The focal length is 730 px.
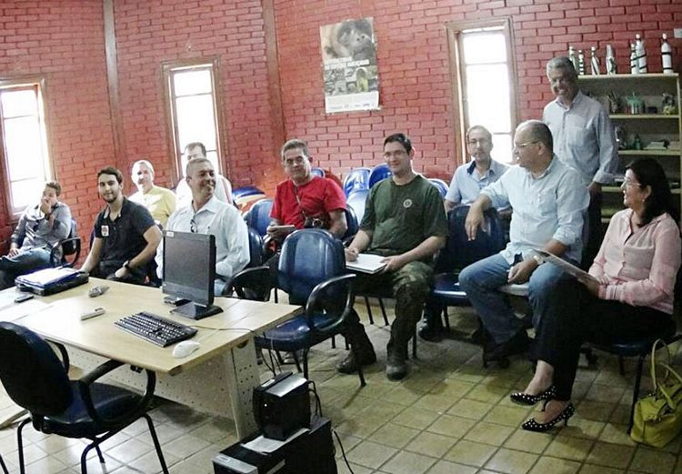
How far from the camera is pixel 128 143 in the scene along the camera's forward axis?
8.59 meters

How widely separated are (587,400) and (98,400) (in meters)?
2.51

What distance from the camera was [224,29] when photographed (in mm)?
8312

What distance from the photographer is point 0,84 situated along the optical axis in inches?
305

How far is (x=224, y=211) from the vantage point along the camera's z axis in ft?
15.0

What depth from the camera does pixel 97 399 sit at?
3324 millimetres

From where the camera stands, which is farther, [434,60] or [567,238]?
[434,60]

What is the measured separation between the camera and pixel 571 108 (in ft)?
17.4

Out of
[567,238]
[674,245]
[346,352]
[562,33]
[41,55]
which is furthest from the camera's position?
[41,55]

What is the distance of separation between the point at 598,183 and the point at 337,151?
3495mm

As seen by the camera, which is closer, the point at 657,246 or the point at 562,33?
the point at 657,246

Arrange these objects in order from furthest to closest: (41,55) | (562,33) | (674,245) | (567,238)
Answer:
(41,55) → (562,33) → (567,238) → (674,245)

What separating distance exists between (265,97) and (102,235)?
3.62m

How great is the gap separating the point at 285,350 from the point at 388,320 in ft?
5.94

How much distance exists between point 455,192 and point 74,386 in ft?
10.7

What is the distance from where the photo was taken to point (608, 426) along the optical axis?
3.62 meters

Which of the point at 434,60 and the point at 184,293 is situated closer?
the point at 184,293

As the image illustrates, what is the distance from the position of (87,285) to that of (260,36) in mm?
4619

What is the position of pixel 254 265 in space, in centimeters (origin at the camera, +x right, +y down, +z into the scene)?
(-60, 20, 507)

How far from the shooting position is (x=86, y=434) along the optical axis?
3.16m

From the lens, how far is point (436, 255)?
4773mm

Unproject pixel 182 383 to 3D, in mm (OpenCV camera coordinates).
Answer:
(-786, 725, 3613)

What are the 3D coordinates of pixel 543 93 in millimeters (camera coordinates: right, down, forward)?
(1834, -1303, 6617)
